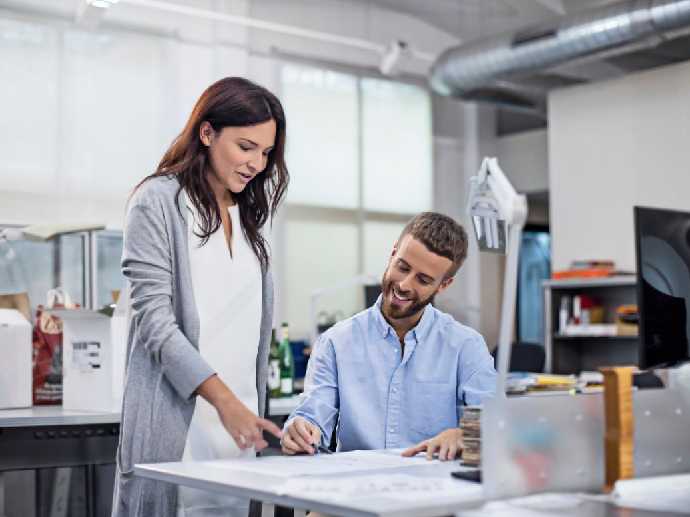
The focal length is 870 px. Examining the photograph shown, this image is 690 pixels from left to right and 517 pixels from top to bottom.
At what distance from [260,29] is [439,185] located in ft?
6.93

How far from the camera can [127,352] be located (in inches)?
65.8

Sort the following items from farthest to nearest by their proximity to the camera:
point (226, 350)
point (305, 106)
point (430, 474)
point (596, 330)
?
1. point (305, 106)
2. point (596, 330)
3. point (226, 350)
4. point (430, 474)

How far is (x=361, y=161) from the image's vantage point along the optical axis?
7.05m

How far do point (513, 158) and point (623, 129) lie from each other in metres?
1.89

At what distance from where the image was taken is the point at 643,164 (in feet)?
19.6

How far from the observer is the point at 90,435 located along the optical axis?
113 inches

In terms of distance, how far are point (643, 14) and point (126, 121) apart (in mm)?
3345

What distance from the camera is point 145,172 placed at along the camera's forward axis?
594 cm

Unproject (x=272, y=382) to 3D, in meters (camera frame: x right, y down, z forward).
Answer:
(-0.30, 0.51, 3.61)

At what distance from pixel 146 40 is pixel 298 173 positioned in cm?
148

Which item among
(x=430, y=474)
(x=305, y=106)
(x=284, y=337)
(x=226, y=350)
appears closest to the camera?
(x=430, y=474)

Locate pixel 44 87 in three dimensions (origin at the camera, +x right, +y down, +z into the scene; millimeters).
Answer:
(-1914, -1089, 5568)

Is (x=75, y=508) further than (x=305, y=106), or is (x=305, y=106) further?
(x=305, y=106)

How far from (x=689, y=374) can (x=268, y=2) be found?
5613 millimetres

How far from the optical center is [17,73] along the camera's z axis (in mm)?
5479

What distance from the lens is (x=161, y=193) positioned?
169 cm

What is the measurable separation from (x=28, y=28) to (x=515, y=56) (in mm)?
3123

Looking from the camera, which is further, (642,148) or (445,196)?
(445,196)

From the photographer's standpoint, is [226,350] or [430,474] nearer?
[430,474]

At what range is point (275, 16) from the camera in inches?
258

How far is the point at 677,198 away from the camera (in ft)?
18.8

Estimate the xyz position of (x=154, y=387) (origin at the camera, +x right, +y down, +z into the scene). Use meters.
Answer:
(-0.36, 0.24, 1.63)
